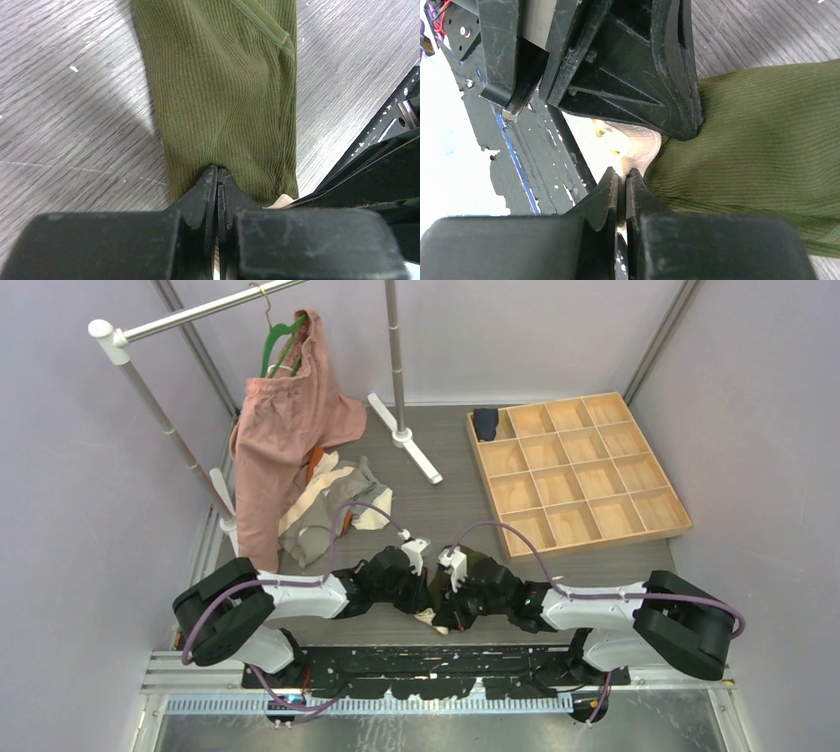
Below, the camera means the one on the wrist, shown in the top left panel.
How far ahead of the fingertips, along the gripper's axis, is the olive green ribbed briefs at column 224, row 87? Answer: 0.026 meters
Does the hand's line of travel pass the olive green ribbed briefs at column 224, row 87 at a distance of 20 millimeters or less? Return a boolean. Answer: false
